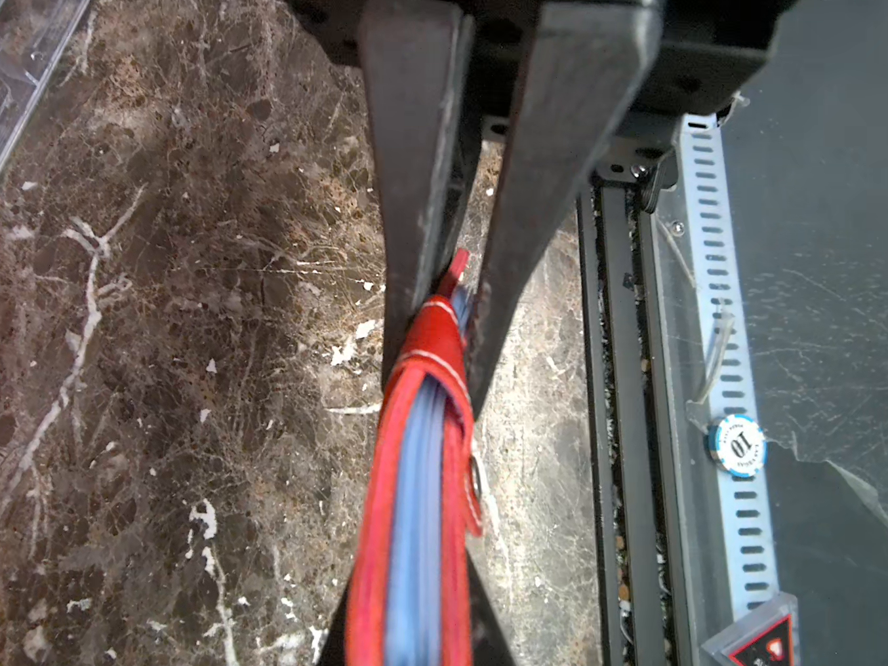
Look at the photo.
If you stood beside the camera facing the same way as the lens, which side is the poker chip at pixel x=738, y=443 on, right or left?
right

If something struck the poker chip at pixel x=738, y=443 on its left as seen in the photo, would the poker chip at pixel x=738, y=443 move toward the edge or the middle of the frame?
the edge

